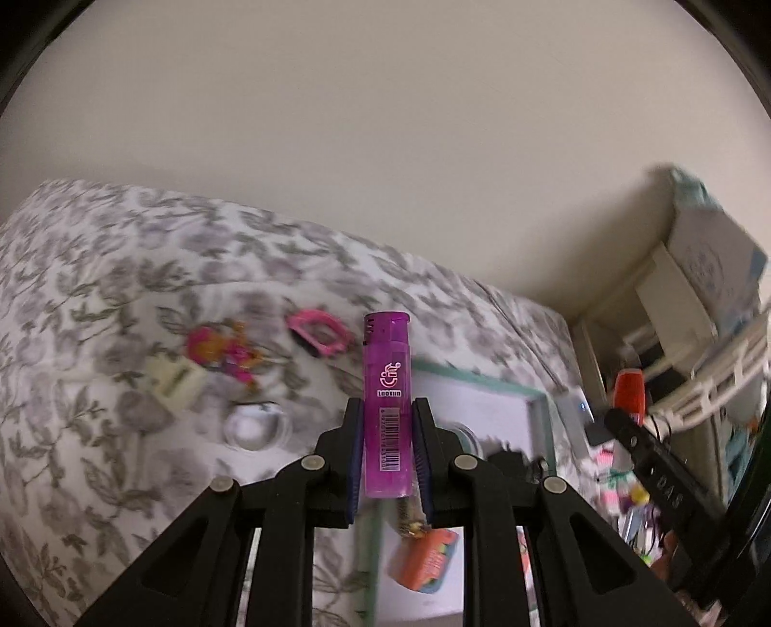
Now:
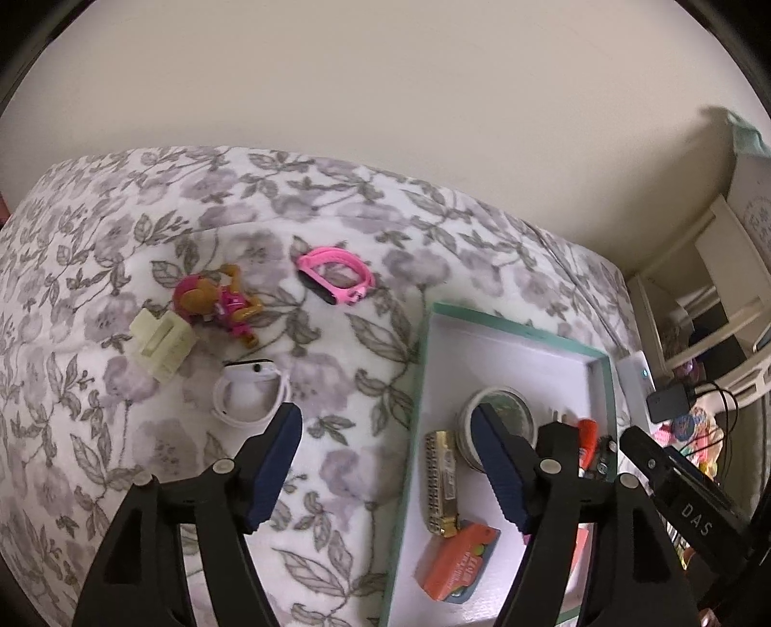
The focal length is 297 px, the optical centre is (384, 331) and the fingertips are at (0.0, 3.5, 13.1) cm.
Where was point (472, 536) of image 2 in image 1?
[436, 538]
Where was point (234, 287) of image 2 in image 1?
[240, 341]
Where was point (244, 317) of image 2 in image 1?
[248, 366]
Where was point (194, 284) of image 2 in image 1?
[206, 336]
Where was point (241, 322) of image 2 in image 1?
[246, 370]
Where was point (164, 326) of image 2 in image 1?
[179, 369]
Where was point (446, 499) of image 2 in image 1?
[412, 508]
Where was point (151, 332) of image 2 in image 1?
[167, 373]
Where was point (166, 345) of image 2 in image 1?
[185, 386]
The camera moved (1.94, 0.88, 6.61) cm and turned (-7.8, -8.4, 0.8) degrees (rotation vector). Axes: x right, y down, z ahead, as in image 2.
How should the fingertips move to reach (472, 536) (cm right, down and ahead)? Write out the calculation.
Same point in image 1: (436, 538)
Lens distortion: large, but it mostly cancels out here
Without the rotation = (436, 538) rotated by (7.8, 8.4, -0.8) degrees = (479, 488)
Parallax in y = 488 - 536 = -48 px
Pixels from centre = 488 - 331 = 157 px
Depth = (focal length * move down - pixels from centre * move ahead) / parallax = (297 * 0.88 - 157 * 6.61) / (-48) = (261.36 - 1037.77) / (-48) = -776.41 / (-48) = 16.2 cm
Right of the camera ~ 6.1 cm
Down from the camera ~ 14.1 cm
Offset = (right, down, depth) - fingertips = (6.1, 14.1, 16.2) - (0.0, 3.5, 13.1) = (6.1, 10.6, 3.1) cm
Would closing now pinch that exact spot? no
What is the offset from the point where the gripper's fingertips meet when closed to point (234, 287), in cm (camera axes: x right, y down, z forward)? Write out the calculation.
Same point in image 1: (240, 341)
Lens distortion: large, but it mostly cancels out here
Without the rotation = (240, 341) rotated by (7.8, 8.4, -0.8) degrees = (290, 303)
Parallax in x = 290 - 234 = 56 px
Pixels from centre = 290 - 384 = -94 px
Depth = (focal length * move right - pixels from centre * move ahead) / parallax = (297 * 1.94 - (-94) * 6.61) / 56 = (576.18 - (-621.34)) / 56 = 1197.52 / 56 = 21.4 cm
Right of the camera ~ -12.0 cm
Down from the camera ~ -3.6 cm
Offset = (right, down, depth) - fingertips = (-12.0, -3.6, 21.4) - (0.0, 3.5, 13.1) = (-12.0, -7.1, 8.3) cm
Would closing now pinch that exact spot? no
